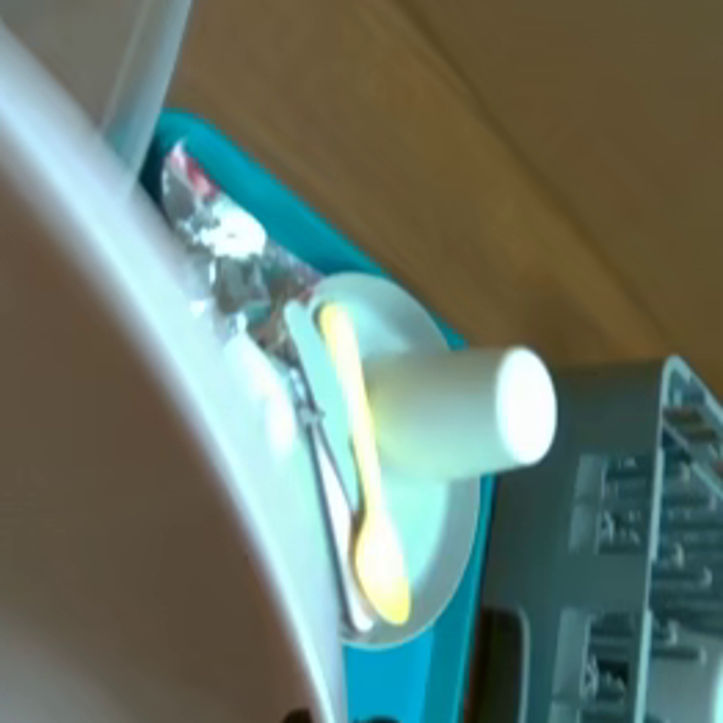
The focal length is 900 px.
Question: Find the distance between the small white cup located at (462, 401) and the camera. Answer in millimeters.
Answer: Looking through the camera, the small white cup located at (462, 401) is about 430 mm away.

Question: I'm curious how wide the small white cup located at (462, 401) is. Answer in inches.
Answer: Width-wise, the small white cup located at (462, 401) comes in at 2.4 in.

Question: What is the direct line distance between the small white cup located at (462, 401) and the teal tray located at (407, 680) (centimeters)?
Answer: The estimated distance from the teal tray located at (407, 680) to the small white cup located at (462, 401) is 16.0 cm.

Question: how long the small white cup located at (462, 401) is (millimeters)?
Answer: End to end, the small white cup located at (462, 401) spans about 89 mm.

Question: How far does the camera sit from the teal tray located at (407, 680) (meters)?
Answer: The teal tray located at (407, 680) is at a depth of 0.486 m.

